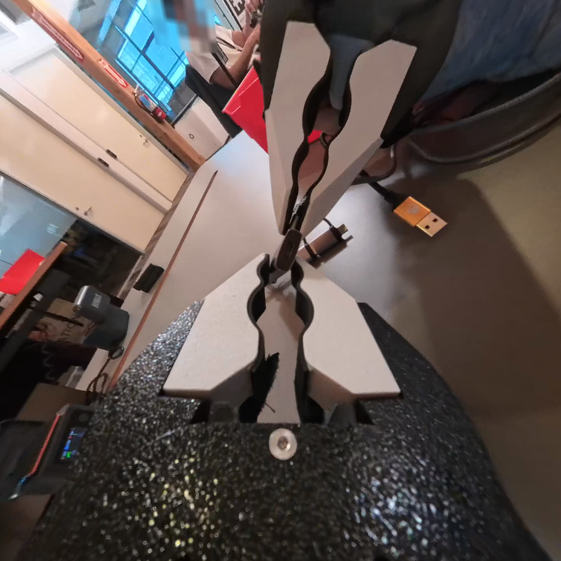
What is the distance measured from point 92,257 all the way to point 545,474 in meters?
4.301

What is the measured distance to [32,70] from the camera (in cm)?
321.6

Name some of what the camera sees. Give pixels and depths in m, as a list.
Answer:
- orange plug [420, 216]: 0.166 m
- grey table [455, 303]: 0.128 m
- small grey hub [285, 255]: 0.116 m

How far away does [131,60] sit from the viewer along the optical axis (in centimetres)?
425.0

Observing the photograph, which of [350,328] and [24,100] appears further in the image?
[24,100]

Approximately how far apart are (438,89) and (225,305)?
0.222m

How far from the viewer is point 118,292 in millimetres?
3512

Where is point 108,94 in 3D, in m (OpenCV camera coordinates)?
(-2.945, -3.190, 4.031)

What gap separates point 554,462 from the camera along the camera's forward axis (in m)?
0.084

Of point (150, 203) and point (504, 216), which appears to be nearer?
point (504, 216)

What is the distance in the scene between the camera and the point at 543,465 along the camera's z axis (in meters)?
0.085

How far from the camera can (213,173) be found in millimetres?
627

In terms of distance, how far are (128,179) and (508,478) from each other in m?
4.874

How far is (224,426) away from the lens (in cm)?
5.2

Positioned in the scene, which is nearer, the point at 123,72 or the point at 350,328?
the point at 350,328

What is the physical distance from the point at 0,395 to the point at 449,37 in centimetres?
198.2

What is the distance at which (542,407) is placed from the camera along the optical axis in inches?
3.61

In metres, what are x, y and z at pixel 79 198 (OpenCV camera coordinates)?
(-2.849, -1.168, 3.343)
